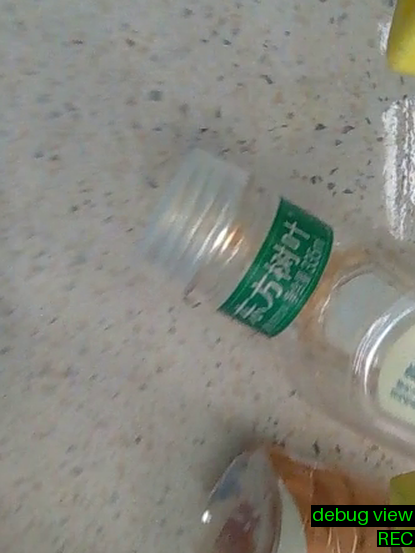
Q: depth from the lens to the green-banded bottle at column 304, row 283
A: From the viewpoint of this photo, the green-banded bottle at column 304, row 283 is 13.1 cm away.
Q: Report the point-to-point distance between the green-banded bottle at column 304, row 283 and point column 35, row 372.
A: A straight line from the green-banded bottle at column 304, row 283 to point column 35, row 372 would be 10.9 cm long.
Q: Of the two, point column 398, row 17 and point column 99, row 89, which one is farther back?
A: Of point column 398, row 17 and point column 99, row 89, the one farther from the camera is point column 99, row 89.
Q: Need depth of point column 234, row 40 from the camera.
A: In this image, the depth of point column 234, row 40 is roughly 16.2 cm.
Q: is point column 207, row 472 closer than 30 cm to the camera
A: yes
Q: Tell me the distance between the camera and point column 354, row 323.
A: From the viewpoint of this photo, point column 354, row 323 is 13.2 cm away.
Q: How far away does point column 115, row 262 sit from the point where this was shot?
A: Along the camera's viewing axis, point column 115, row 262 is 17.6 cm out.
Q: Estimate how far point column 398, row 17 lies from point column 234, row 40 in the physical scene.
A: A string stretched from point column 234, row 40 to point column 398, row 17 would measure 9.0 cm.
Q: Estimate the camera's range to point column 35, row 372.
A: The camera depth at point column 35, row 372 is 18.3 cm.
